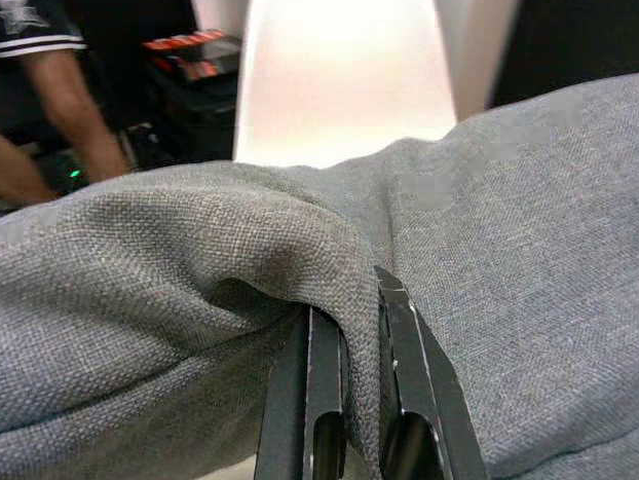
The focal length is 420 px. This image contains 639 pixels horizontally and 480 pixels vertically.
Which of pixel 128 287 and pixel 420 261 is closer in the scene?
pixel 128 287

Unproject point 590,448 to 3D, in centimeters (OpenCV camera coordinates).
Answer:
(5.7, 4.4, 8.7)

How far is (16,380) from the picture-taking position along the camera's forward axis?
0.241 feet

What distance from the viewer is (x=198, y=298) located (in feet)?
0.289

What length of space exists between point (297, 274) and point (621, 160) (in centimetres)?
9.9

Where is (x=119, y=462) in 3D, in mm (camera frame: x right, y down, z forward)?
(-43, 48, 91)

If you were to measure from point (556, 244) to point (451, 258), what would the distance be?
2.7cm

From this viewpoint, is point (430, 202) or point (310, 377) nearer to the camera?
point (310, 377)

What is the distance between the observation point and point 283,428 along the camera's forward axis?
64mm

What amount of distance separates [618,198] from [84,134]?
3.455 ft

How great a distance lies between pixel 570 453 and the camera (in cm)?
8.5

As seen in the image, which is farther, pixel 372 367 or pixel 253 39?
pixel 253 39

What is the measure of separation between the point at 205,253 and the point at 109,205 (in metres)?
0.021

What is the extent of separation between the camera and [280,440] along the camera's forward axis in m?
0.063

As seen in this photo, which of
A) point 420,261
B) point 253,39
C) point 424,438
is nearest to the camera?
point 424,438

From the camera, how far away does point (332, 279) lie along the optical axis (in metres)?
0.079

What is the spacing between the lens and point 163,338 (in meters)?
0.087

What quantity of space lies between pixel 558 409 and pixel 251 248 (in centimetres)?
6.9

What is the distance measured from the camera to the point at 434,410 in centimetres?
6.5

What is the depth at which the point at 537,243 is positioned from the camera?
10.9 cm

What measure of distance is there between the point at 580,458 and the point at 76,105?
1.065m

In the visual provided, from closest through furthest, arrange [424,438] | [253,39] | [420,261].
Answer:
[424,438] → [420,261] → [253,39]

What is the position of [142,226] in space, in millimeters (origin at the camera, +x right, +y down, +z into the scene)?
(-35, -3, 83)
